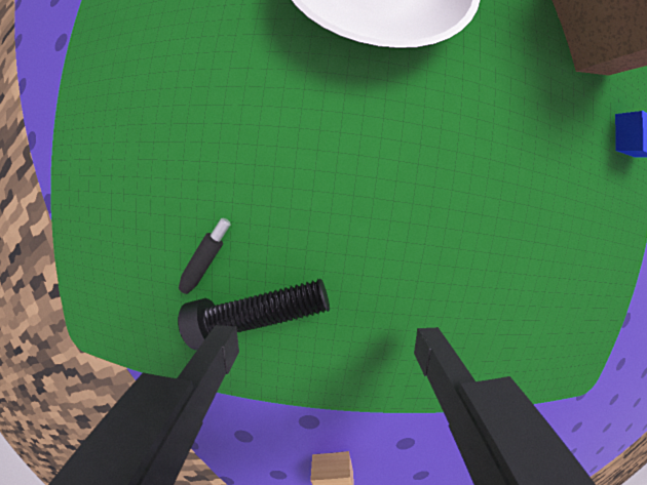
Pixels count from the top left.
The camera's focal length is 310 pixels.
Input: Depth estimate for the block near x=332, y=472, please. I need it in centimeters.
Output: About 15.8 cm
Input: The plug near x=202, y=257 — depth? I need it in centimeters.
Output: About 13.7 cm
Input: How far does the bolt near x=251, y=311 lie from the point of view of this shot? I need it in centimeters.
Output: About 13.3 cm
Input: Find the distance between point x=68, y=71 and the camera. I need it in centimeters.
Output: About 12.4 cm
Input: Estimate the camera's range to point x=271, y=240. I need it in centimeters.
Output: About 14.4 cm
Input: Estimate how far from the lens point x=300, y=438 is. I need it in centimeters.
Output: About 17.3 cm
